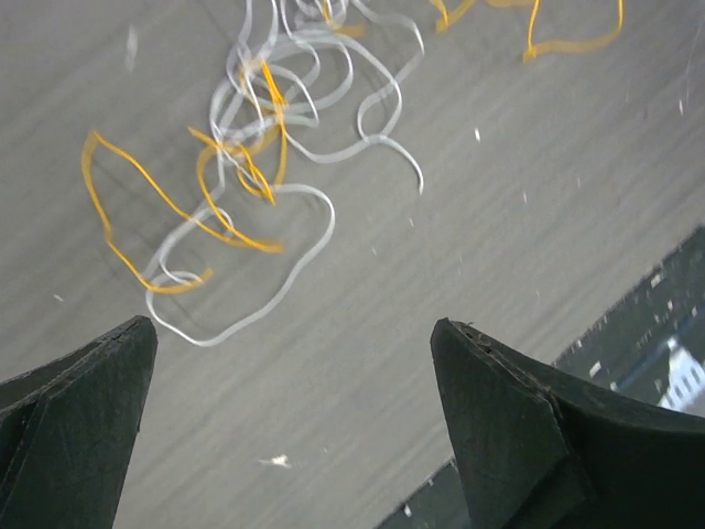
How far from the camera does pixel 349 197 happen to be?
1.091 ft

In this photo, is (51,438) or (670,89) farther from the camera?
(670,89)

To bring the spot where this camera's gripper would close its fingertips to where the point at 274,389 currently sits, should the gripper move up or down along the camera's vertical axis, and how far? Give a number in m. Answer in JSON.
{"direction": "down", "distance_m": 0.070}

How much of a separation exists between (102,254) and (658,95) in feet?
1.434

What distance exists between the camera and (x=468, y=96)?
1.150 ft

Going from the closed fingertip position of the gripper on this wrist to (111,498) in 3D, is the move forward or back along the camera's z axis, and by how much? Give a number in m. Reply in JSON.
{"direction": "back", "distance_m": 0.041}

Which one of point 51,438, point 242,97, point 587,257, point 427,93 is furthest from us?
point 587,257

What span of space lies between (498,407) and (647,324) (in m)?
0.395

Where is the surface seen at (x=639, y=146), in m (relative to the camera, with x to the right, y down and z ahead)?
(0.230, -0.096, 0.404)

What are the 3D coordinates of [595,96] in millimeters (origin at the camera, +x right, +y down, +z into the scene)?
(187, -130, 384)

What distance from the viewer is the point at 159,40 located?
11.05 inches

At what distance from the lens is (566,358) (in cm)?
41.0

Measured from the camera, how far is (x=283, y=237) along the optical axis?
12.66 inches

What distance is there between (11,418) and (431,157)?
31.6cm

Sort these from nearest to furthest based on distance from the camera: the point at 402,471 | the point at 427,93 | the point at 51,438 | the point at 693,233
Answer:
the point at 51,438, the point at 427,93, the point at 402,471, the point at 693,233

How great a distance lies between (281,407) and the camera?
33.8 cm

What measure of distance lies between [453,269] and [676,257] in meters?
0.213

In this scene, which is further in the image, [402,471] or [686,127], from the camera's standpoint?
[686,127]

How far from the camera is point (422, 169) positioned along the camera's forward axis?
13.65 inches

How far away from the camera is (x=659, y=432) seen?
0.060 metres

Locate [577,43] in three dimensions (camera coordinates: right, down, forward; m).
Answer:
(0.169, -0.166, 0.373)

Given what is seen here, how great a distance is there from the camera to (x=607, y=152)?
0.395 m

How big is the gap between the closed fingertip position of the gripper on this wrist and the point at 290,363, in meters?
0.196

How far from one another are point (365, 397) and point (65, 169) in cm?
25.6

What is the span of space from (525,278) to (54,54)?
360mm

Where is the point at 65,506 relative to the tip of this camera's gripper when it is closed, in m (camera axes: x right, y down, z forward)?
(-0.037, 0.027, -0.063)

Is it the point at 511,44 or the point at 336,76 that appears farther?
the point at 511,44
